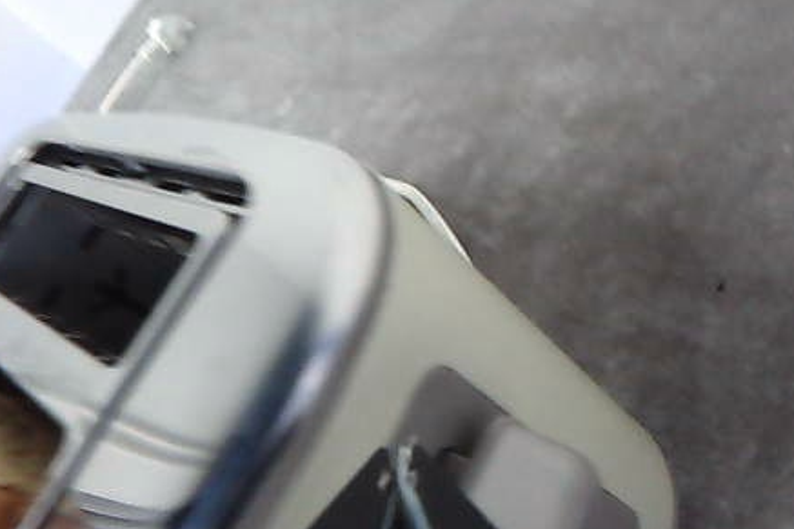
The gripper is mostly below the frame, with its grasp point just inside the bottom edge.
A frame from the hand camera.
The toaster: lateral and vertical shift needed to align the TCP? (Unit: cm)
Shift 3.5 centimeters to the left and 1.2 centimeters up.

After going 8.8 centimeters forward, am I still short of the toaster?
No.

